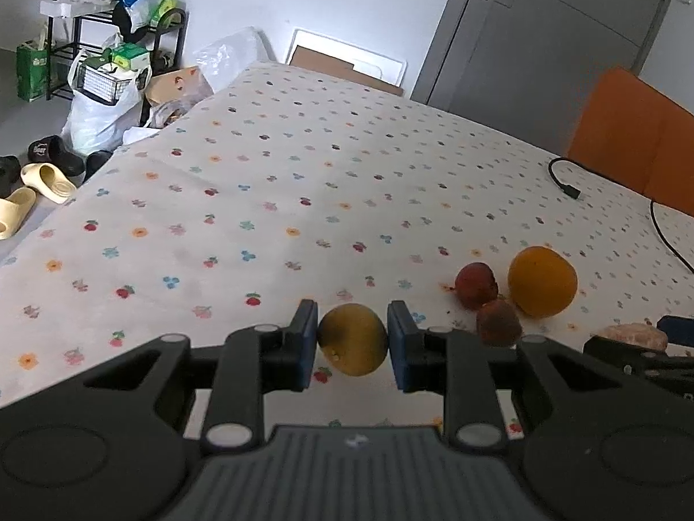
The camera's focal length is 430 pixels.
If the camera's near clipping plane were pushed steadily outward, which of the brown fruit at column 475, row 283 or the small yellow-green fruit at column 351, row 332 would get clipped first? the small yellow-green fruit
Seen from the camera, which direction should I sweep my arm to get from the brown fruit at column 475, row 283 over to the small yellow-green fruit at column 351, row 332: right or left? left
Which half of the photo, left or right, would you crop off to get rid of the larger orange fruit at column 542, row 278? right
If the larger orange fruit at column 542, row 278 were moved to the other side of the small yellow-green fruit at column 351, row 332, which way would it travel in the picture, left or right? left
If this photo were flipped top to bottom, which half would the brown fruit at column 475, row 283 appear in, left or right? right
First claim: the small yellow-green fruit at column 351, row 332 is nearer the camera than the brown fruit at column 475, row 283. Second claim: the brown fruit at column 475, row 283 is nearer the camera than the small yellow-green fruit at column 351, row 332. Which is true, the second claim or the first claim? the first claim
